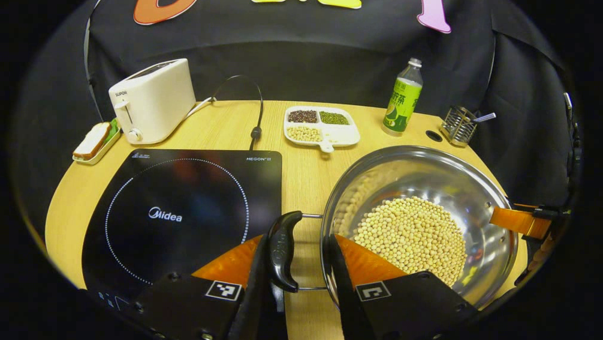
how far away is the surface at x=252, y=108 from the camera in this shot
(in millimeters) 453 mm
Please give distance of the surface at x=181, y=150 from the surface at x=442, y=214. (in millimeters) 380 mm
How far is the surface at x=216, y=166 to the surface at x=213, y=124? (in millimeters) 210 mm
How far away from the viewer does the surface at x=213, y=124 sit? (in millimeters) 385 mm
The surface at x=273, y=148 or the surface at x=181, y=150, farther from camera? The surface at x=273, y=148
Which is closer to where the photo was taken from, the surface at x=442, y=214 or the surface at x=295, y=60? The surface at x=442, y=214
